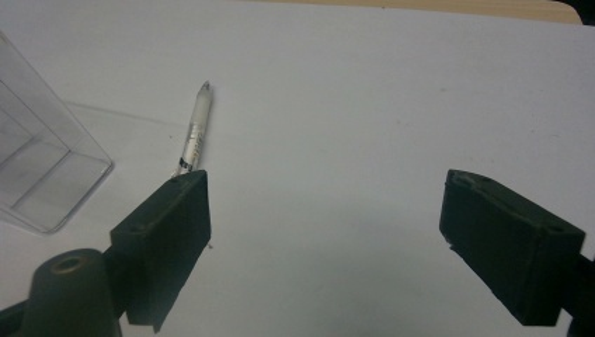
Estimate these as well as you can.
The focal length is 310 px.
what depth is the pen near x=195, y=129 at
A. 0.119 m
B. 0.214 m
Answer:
B.
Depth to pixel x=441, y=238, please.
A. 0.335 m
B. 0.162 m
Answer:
B.
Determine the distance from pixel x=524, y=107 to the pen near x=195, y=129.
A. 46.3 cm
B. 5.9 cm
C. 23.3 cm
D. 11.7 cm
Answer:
C.
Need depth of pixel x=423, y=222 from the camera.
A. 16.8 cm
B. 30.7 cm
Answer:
A.
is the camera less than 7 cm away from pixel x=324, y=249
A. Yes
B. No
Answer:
B.
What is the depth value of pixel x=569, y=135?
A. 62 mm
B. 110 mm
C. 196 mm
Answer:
C.
